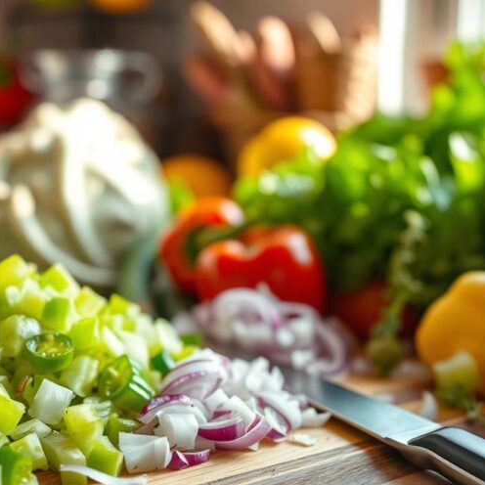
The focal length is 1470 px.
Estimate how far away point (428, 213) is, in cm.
95.4
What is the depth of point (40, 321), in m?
0.766
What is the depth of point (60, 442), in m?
0.730
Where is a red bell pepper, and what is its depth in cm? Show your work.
Pixel: (264, 266)
Edges: (197, 262), (323, 269)
Span in pixels = √((323 - 197)² + (269 - 262)²) = 126 px
True span ≈ 8.4 cm
Distance = focal length × true span / span in pixels = 1470 × 8.4 / 126 = 98.0 cm
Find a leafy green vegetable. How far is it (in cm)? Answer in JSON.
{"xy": [416, 192], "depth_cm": 95.8}
